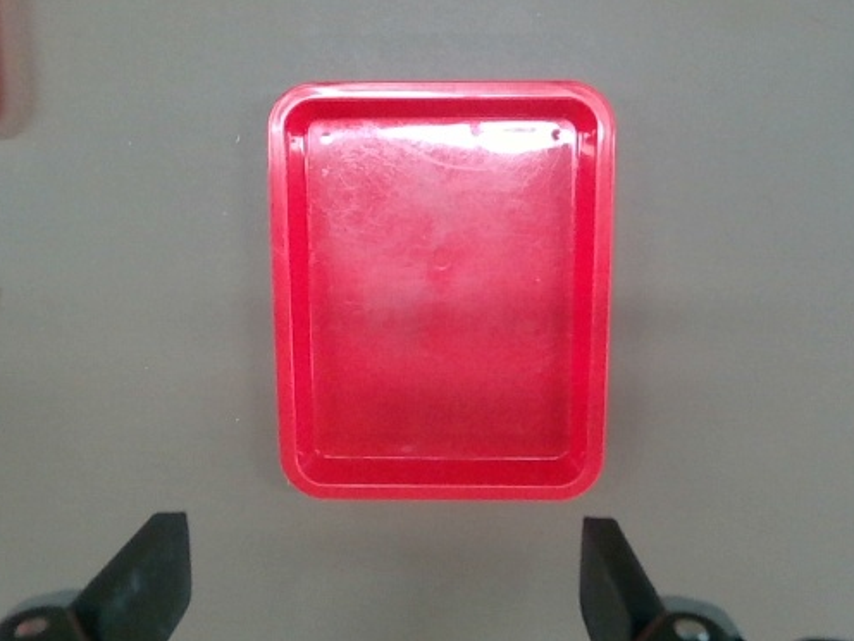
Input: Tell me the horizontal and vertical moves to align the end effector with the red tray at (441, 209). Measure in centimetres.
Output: right 1.8, up 8.0
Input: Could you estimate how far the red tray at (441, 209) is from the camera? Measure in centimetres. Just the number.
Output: 54.1
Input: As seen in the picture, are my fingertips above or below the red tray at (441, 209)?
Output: below
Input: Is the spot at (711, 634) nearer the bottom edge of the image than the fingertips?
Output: yes
